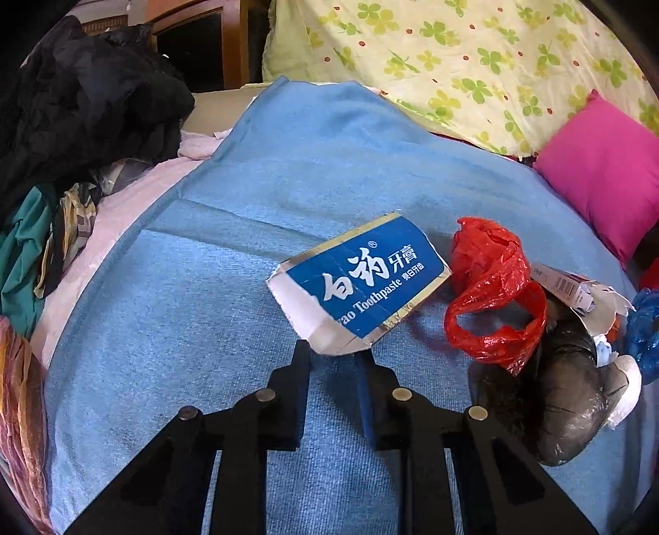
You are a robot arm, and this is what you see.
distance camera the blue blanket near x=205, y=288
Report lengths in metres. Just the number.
0.156
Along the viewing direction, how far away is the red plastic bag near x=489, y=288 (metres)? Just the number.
0.113
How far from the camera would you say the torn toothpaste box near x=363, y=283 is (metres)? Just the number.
0.111
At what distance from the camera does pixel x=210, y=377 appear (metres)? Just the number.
0.119
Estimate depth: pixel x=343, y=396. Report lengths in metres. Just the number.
0.117
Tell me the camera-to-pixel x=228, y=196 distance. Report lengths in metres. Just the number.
0.234
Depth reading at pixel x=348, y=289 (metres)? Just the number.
0.109
